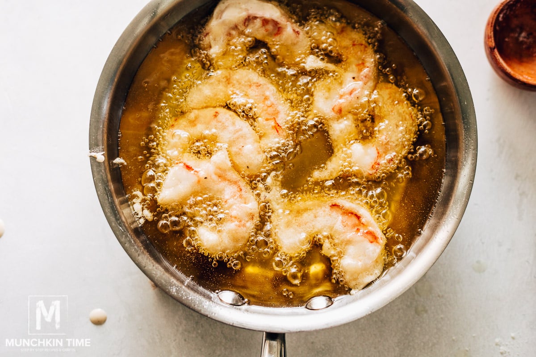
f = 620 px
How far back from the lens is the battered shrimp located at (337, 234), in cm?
33.6 cm
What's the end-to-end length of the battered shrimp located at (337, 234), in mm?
65 mm
